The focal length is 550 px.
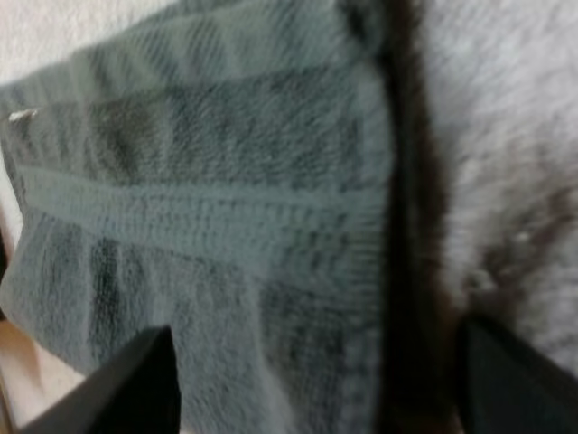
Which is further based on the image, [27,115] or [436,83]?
[27,115]

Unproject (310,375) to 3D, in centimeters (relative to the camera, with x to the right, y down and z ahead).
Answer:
(0.3, 3.5, 12.7)

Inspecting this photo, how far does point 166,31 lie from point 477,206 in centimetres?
9.8

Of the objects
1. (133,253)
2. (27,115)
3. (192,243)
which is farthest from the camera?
(27,115)

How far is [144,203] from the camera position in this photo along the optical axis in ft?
0.60

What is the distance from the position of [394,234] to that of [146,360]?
53 mm

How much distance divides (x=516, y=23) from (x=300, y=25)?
0.04 m

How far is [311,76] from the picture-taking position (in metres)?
0.12

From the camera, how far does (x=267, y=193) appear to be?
0.14 m

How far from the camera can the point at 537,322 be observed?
99 mm

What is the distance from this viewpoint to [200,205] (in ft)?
0.52

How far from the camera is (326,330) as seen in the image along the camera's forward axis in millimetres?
122

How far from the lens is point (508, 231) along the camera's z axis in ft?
0.33

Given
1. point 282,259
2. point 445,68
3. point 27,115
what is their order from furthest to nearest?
1. point 27,115
2. point 282,259
3. point 445,68

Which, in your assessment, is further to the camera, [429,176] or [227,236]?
[227,236]

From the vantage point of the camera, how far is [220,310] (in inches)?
6.13

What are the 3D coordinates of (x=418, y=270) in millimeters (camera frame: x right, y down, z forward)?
(26, 9, 114)

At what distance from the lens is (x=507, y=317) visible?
10.3 centimetres

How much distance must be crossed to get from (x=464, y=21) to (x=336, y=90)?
2.8 centimetres

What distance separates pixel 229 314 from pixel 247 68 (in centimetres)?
6.6

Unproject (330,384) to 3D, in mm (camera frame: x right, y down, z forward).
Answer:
(8, 36, 124)

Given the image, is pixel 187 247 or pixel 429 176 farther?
pixel 187 247

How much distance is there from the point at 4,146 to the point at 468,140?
0.29 metres
